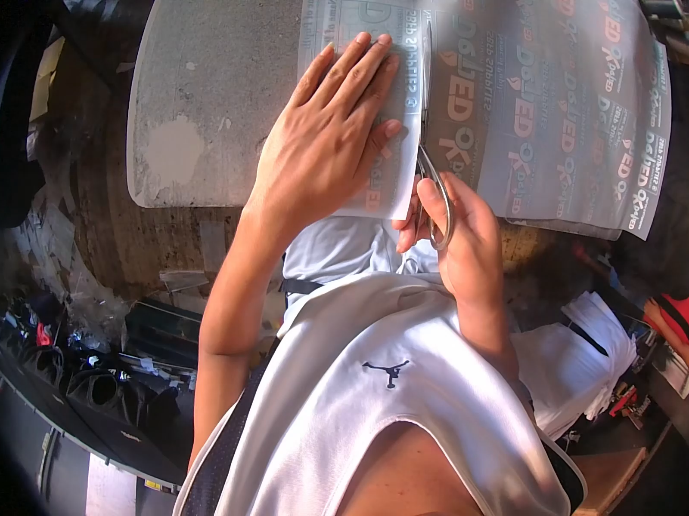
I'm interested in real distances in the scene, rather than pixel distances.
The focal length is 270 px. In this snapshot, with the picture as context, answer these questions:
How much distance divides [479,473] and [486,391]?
0.104m

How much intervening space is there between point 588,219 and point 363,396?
0.452 meters

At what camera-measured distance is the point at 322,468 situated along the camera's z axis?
0.164 m

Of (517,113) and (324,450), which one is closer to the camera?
(324,450)

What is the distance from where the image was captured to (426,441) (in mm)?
183

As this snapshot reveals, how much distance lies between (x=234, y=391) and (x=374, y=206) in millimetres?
268

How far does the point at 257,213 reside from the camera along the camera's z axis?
21.9 centimetres

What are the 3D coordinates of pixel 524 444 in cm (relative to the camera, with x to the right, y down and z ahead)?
(16.7, 18.5, 16.5)

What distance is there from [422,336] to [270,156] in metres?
0.287

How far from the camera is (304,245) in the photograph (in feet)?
1.497

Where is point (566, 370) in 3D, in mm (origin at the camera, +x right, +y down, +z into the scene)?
(707, 379, 580)

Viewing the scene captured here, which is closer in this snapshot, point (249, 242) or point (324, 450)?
point (324, 450)

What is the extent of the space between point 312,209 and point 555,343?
0.988 meters

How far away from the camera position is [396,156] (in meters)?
0.232

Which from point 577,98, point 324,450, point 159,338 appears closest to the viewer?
point 324,450

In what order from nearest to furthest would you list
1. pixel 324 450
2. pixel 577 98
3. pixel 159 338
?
pixel 324 450, pixel 577 98, pixel 159 338

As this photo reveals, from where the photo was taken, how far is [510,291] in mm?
1337

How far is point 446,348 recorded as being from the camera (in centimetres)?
30.5

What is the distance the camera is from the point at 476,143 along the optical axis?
0.813ft

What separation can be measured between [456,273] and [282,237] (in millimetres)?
155

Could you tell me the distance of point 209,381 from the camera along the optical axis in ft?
0.908

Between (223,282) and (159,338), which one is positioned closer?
(223,282)

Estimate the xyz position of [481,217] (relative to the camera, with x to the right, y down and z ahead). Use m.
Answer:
(0.119, -0.035, 0.208)
